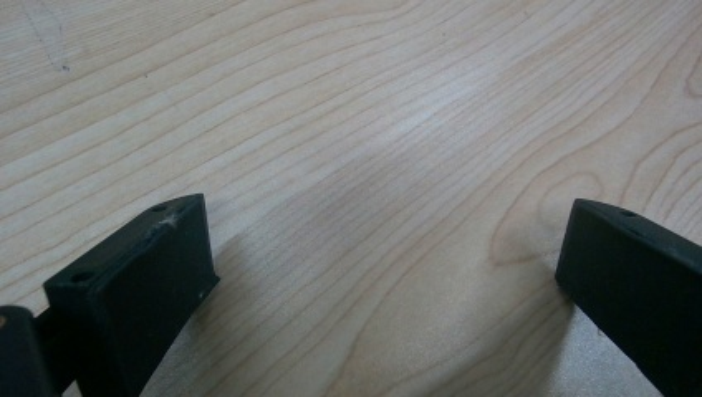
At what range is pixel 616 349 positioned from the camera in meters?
0.088

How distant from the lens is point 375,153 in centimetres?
11.3

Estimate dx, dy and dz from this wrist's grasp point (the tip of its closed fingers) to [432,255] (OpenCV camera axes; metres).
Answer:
(0.013, 0.008, -0.015)

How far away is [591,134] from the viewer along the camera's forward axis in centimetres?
11.6

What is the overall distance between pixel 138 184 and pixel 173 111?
28 millimetres

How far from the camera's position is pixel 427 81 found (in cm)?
12.5

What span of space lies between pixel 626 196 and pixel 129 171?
15.1cm

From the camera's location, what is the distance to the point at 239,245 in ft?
0.328

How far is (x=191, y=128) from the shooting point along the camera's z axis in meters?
0.117

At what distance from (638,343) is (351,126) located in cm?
8.9

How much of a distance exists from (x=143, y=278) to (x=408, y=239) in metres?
0.065

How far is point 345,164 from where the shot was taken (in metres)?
0.111

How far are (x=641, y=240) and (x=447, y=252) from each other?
1.74 inches

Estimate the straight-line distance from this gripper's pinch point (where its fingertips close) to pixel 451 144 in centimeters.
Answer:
3.3

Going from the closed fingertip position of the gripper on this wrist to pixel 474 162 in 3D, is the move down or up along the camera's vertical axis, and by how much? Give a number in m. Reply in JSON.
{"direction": "up", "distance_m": 0.019}

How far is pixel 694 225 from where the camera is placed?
0.336 ft

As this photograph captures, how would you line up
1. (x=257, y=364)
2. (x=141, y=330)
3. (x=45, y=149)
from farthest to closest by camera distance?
(x=45, y=149) > (x=257, y=364) > (x=141, y=330)

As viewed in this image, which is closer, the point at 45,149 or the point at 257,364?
the point at 257,364

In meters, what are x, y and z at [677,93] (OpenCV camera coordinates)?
(0.112, -0.036, 0.123)

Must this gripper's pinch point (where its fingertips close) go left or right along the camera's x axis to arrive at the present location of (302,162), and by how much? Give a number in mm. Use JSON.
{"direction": "left", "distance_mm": 25}

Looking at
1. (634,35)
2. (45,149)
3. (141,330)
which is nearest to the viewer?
(141,330)

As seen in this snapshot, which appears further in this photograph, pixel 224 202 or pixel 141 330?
pixel 224 202

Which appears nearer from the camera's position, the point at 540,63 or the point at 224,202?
the point at 224,202

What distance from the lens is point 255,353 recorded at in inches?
3.48

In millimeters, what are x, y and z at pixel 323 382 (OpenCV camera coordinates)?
(-7, 44, 86)

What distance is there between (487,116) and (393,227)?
5.1 cm

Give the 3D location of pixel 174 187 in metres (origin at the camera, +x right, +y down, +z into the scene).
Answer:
(-0.053, -0.003, 0.108)
